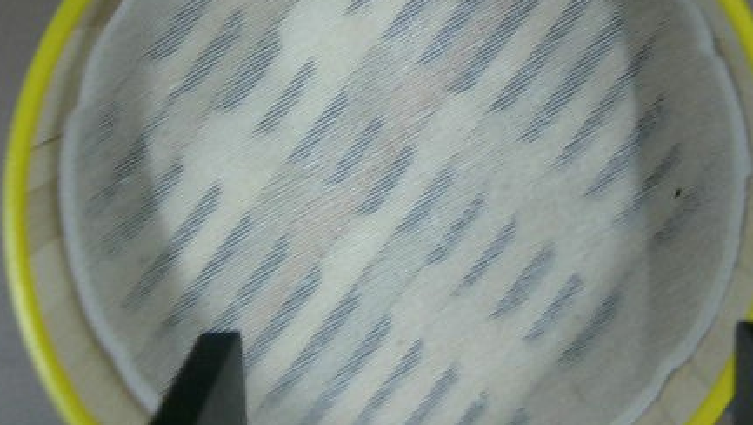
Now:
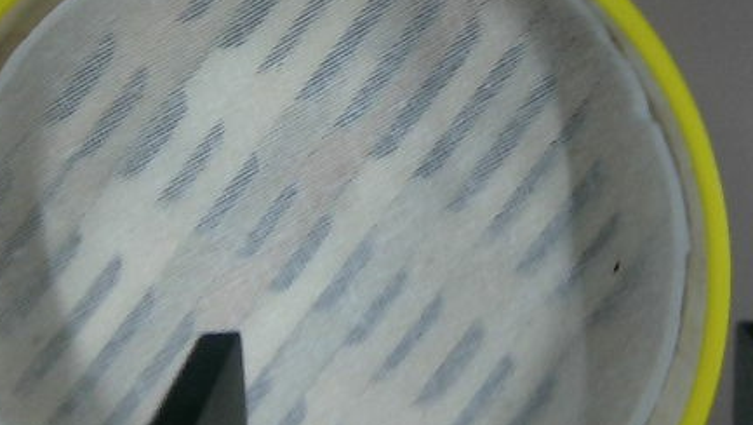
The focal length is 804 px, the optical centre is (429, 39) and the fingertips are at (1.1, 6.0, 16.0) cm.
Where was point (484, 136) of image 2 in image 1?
[556, 72]
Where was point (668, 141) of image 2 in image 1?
[732, 74]
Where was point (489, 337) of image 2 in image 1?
[560, 256]
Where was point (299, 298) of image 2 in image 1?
[385, 221]
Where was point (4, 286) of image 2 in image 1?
[114, 210]
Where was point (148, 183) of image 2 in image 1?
[245, 116]
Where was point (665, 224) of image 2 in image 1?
[725, 152]
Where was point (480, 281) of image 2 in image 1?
[552, 205]
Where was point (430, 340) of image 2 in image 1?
[505, 259]
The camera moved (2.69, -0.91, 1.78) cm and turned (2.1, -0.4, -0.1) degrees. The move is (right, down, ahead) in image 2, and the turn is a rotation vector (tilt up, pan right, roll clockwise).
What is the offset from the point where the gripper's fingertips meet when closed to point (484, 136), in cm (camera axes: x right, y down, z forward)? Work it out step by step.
Same point in image 1: (556, 72)
Lens distortion: small
Without the rotation = (556, 72) rotated by (-2.1, 0.4, 0.1) degrees = (562, 102)
Parallax in x = 562 − 484 = 78 px
Pixels from centre = 562 − 429 = 133 px
Depth = (focal length × move right − pixels from centre × move ahead) ÷ parallax = (804 × 2.69 − 133 × 1.78) ÷ 78 = (2162.76 − 236.74) ÷ 78 = 1926.02 ÷ 78 = 24.7 cm
Right of the camera = (x − centre x) × depth ÷ focal length = (484 − 429) × 24.7 ÷ 804 = 1.7 cm
Down from the camera = (y − centre y) × depth ÷ focal length = (136 − 39) × 24.7 ÷ 804 = 3.0 cm
Offset = (right, down, depth) − fingertips = (1.7, 3.0, 24.7) − (1.1, 6.0, 16.0) = (0.6, -3.0, 8.7) cm
Between the fingers? no
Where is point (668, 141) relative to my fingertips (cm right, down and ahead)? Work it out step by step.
Same point in image 1: (732, 74)
Lens distortion: small
Without the rotation = (732, 74) rotated by (-2.1, 0.4, 0.1) degrees = (739, 104)
Parallax in x = 739 − 668 = 71 px
Pixels from centre = 739 − 429 = 310 px
Depth = (focal length × move right − pixels from centre × move ahead) ÷ parallax = (804 × 2.69 − 310 × 1.78) ÷ 71 = (2162.76 − 551.8) ÷ 71 = 1610.96 ÷ 71 = 22.7 cm
Right of the camera = (x − centre x) × depth ÷ focal length = (668 − 429) × 22.7 ÷ 804 = 6.7 cm
Down from the camera = (y − centre y) × depth ÷ focal length = (141 − 39) × 22.7 ÷ 804 = 2.9 cm
Offset = (right, down, depth) − fingertips = (6.7, 2.9, 22.7) − (1.1, 6.0, 16.0) = (5.6, -3.1, 6.7) cm
Between the fingers? no
